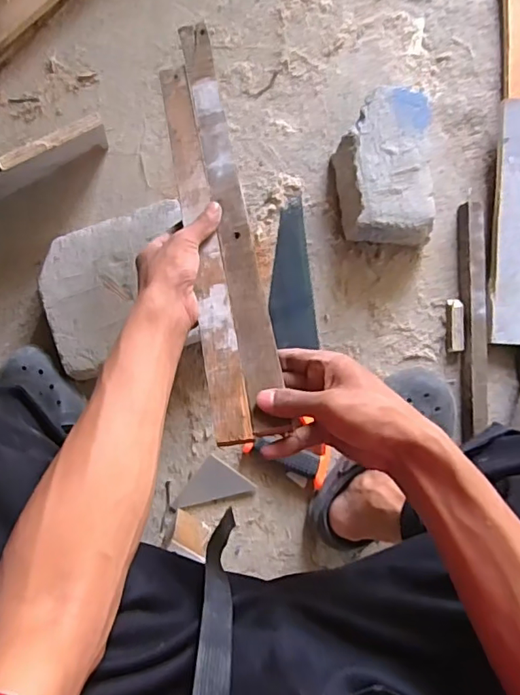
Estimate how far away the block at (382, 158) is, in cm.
75.4
